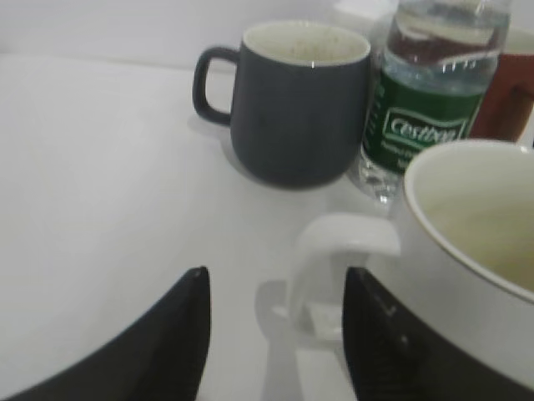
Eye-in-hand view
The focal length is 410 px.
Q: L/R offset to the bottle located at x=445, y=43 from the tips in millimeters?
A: Best guess: 84 mm right.
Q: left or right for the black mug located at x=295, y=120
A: From what I can see, right.
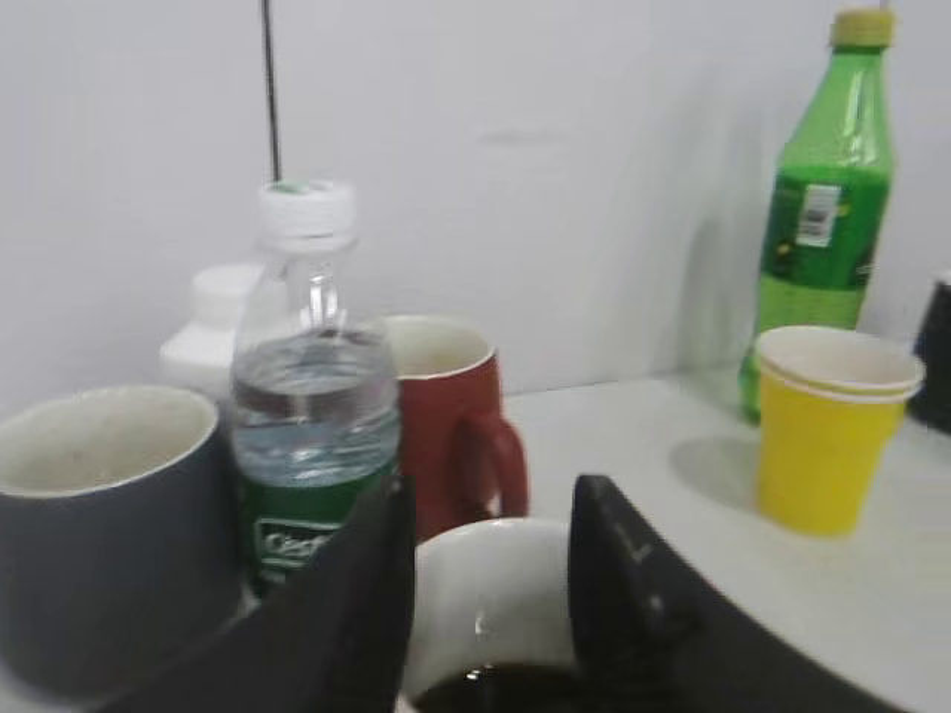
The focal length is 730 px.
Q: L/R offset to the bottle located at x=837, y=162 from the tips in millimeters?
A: Best guess: 187 mm right.
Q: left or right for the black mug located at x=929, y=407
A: From what I can see, right.
